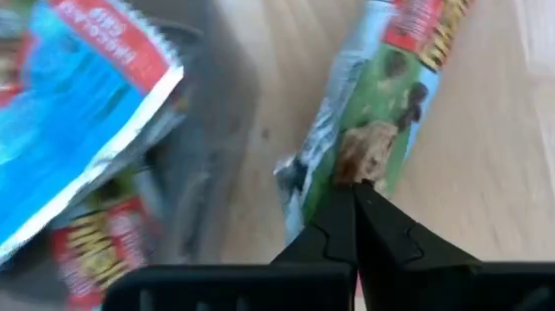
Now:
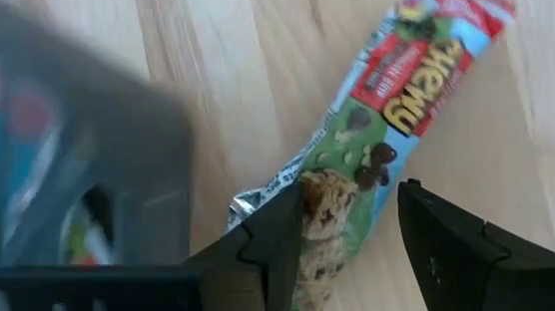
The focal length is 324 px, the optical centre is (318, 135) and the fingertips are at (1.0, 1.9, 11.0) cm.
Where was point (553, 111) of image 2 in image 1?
[550, 38]
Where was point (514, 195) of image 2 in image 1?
[511, 123]
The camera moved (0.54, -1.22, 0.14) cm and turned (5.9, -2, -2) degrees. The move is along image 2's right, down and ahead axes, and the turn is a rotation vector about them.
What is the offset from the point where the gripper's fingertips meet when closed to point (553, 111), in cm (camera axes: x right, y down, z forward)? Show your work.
Same point in image 1: (550, 38)
Lens distortion: small
Corrected for the turn = (550, 38) rotated by (-5.9, 2, 2) degrees = (564, 80)
Shift in y = 80 − 111 = -31 px
Pixels from centre = 80 − 135 = -55 px
Depth = (focal length × move down − pixels from centre × move ahead) / shift = (324 × (-1.22) − (-55) × 0.14) / (-31) = (-395.28 − (-7.7)) / (-31) = -387.58 / (-31) = 12.5 cm
Right of the camera ≈ 9.2 cm
Down from the camera ≈ -1.0 cm
From the fingertips = (right, down, depth) − fingertips = (9.2, -1.0, 12.5) − (1.0, 1.9, 11.0) = (8.2, -2.9, 1.5) cm
Between the fingers? no
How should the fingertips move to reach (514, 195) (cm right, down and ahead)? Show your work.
Same point in image 1: (511, 123)
Lens distortion: small
Corrected for the turn = (511, 123) rotated by (-5.9, 2, 2) degrees = (527, 164)
Shift in y = 164 − 195 = -31 px
Pixels from centre = 164 − 135 = 29 px
Depth = (focal length × move down − pixels from centre × move ahead) / shift = (324 × (-1.22) − 29 × 0.14) / (-31) = (-395.28 − 4.06) / (-31) = -399.34 / (-31) = 12.9 cm
Right of the camera = (x − centre x) × depth / focal length = (514 − 318) × 12.9 / 324 = 7.8 cm
Down from the camera = (y − centre y) × depth / focal length = (195 − 135) × 12.9 / 324 = 2.4 cm
From the fingertips = (right, down, depth) − fingertips = (7.8, 2.4, 12.9) − (1.0, 1.9, 11.0) = (6.8, 0.5, 1.9) cm
Between the fingers? no
